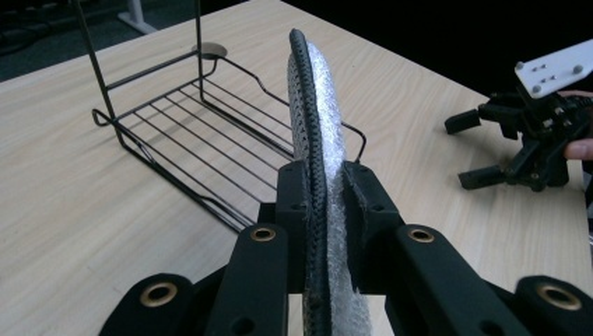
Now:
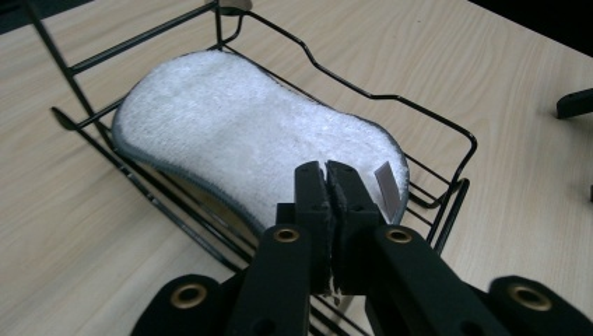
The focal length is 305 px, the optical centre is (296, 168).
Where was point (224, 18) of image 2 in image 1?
[204, 61]
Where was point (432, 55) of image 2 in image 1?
[360, 89]
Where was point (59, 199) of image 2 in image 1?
[85, 174]
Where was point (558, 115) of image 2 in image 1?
[448, 131]
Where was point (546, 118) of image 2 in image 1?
[440, 134]
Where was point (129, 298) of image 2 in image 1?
[133, 233]
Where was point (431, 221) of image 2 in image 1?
hidden
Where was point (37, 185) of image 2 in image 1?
[69, 165]
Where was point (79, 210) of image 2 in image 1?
[98, 181]
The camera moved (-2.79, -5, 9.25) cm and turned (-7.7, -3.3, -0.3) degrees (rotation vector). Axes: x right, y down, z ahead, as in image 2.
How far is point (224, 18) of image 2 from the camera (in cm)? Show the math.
In image 1: (204, 61)
Lens distortion: small
Without the rotation = (204, 61) rotated by (7.7, 3.3, 0.3) degrees = (219, 14)
Shift in x = 219 - 224 = -5 px, too small to triangulate
Estimated depth ≈ 30.3 cm
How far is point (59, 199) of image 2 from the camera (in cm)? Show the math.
In image 1: (85, 174)
Lens distortion: small
Without the rotation = (85, 174) rotated by (7.7, 3.3, 0.3) degrees = (109, 132)
Shift in y = 132 - 199 = -67 px
Pixels from centre = 132 - 168 = -36 px
Depth = (focal length * move down - pixels from centre * move ahead) / shift = (305 * (-5) - (-36) * 9.25) / (-67) = (-1525 - (-333)) / (-67) = -1192 / (-67) = 17.8 cm
